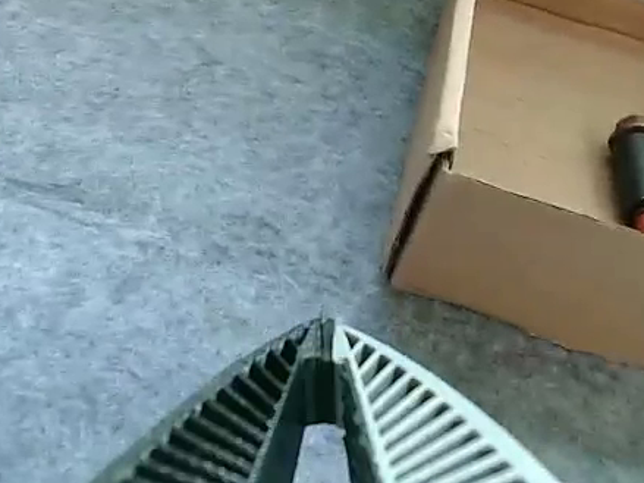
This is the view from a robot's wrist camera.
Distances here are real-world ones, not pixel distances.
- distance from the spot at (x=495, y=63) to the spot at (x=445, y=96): 11.8cm
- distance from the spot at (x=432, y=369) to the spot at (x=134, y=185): 10.5cm
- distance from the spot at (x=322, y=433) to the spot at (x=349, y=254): 5.6cm
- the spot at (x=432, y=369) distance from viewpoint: 19.3cm
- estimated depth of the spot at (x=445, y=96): 16.3cm
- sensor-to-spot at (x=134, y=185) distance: 20.4cm
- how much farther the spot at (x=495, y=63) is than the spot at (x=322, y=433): 9.0cm
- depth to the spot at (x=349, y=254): 20.7cm
